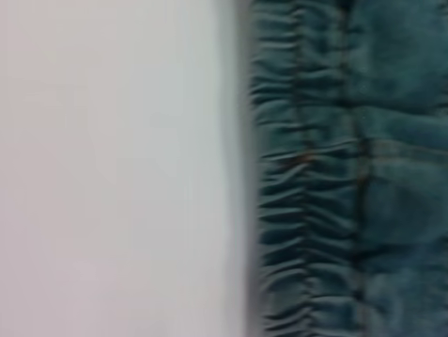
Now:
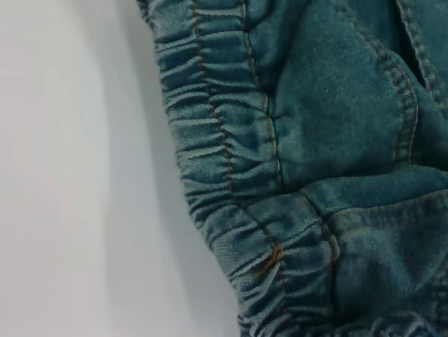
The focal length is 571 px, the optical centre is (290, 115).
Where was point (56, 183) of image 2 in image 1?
[155, 38]
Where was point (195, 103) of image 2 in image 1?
[279, 1]
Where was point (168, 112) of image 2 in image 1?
[254, 3]
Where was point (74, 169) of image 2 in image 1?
[171, 31]
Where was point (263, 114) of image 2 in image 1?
[337, 25]
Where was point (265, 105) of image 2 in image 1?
[340, 18]
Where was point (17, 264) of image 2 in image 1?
[113, 99]
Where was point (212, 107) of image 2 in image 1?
[293, 8]
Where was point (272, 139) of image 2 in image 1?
[342, 49]
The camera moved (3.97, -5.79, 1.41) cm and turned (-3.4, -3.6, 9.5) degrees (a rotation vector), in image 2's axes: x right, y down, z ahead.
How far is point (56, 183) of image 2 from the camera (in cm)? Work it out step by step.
Match in image 1: (155, 38)
Lens distortion: small
Without the rotation = (155, 38) rotated by (3.4, 3.6, -9.5) degrees = (178, 25)
Shift in y = 25 - 183 = -158 px
Pixels from centre = 25 - 115 = -90 px
Depth = (focal length * move down - pixels from centre * move ahead) / shift = (571 * (-5.79) - (-90) * 1.41) / (-158) = (-3306.09 - (-126.9)) / (-158) = -3179.19 / (-158) = 20.1 cm
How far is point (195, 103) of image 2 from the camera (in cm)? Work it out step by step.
Match in image 1: (279, 1)
Lens distortion: small
Without the rotation = (279, 1) rotated by (3.4, 3.6, -9.5) degrees = (293, -34)
Shift in y = -34 - 103 = -137 px
Pixels from centre = -34 - 115 = -149 px
Depth = (focal length * move down - pixels from centre * move ahead) / shift = (571 * (-5.79) - (-149) * 1.41) / (-137) = (-3306.09 - (-210.09)) / (-137) = -3096 / (-137) = 22.6 cm
